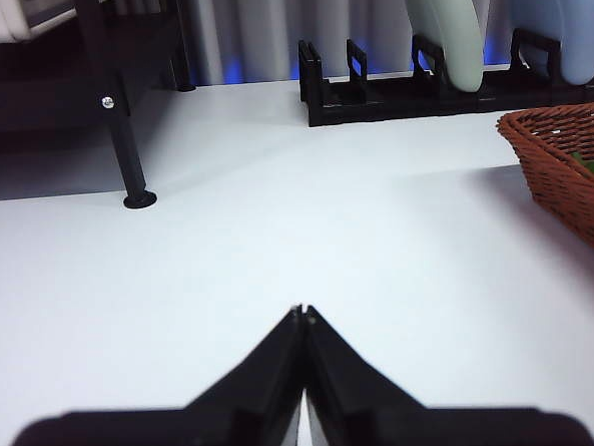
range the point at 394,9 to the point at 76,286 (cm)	64
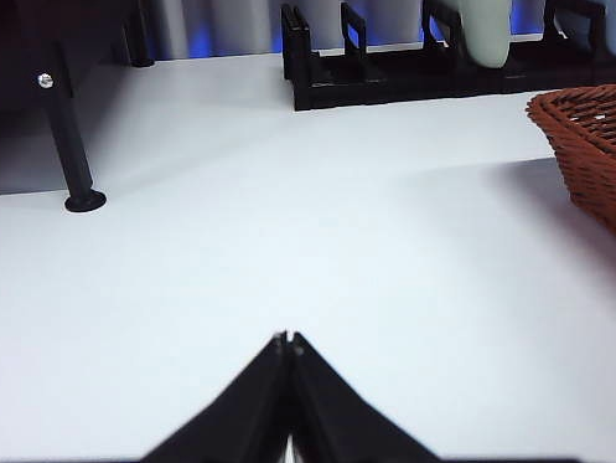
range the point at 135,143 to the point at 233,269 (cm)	23
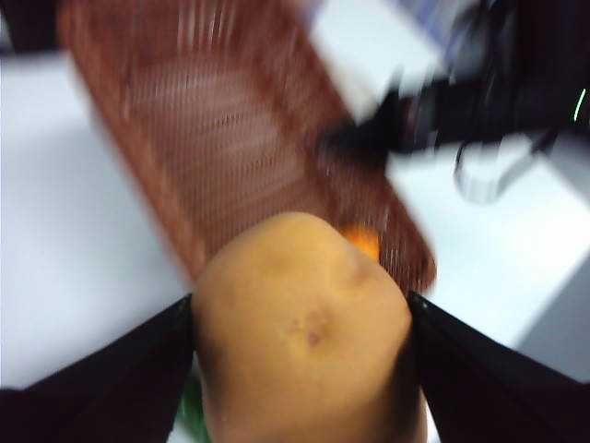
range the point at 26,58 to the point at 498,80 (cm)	47
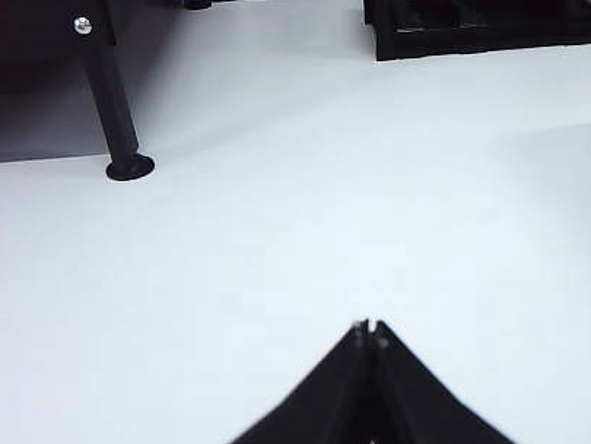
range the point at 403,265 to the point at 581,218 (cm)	10
